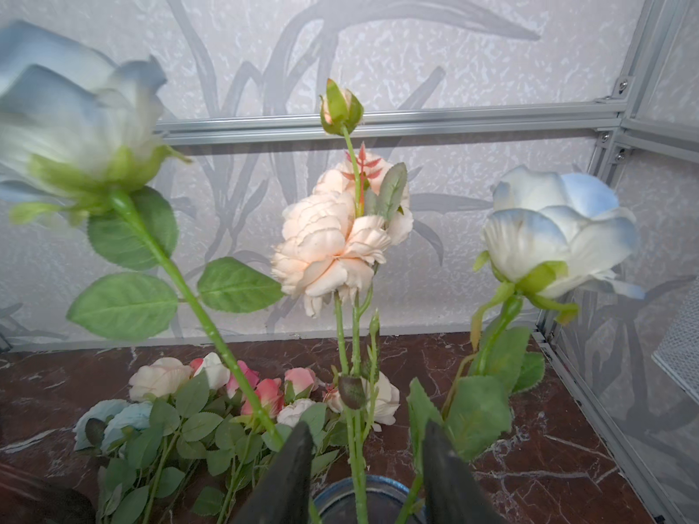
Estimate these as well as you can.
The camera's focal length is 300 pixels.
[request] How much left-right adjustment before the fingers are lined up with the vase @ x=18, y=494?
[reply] left: 341 mm
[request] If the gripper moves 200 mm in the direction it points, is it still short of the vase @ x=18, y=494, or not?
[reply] no
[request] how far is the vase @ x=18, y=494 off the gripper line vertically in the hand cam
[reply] down: 235 mm
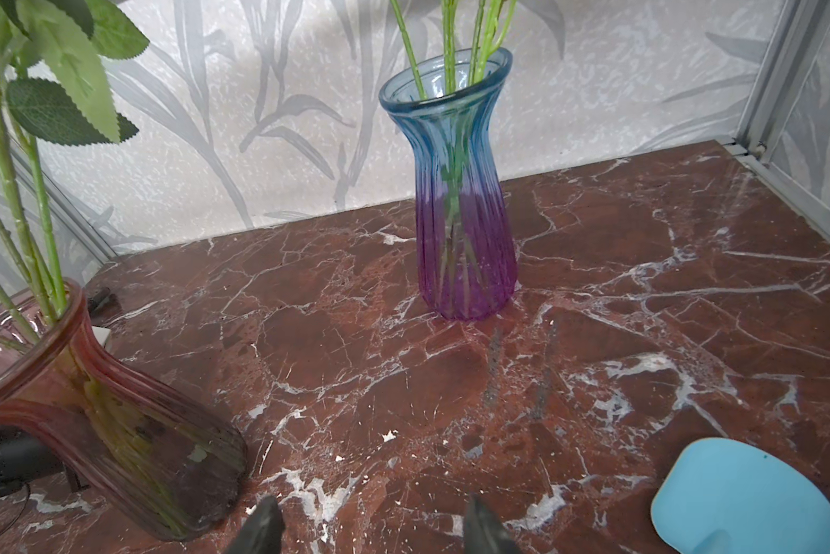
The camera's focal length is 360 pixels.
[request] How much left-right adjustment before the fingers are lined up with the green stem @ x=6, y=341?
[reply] left: 233 mm
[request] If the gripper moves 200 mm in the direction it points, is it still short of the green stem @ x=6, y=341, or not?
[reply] no
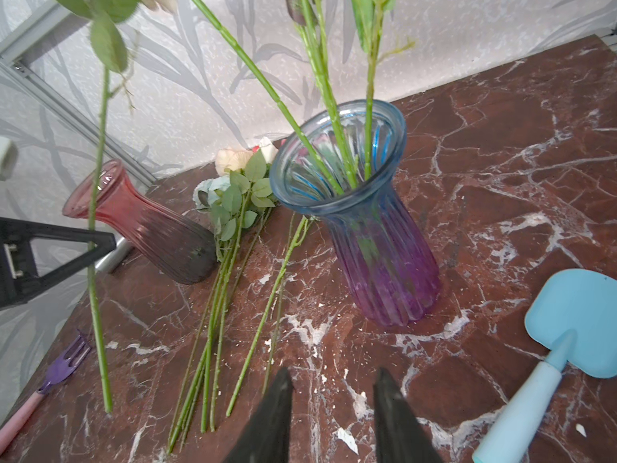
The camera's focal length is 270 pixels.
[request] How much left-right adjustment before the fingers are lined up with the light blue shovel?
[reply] right: 240 mm
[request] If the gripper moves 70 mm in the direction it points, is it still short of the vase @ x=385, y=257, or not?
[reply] yes
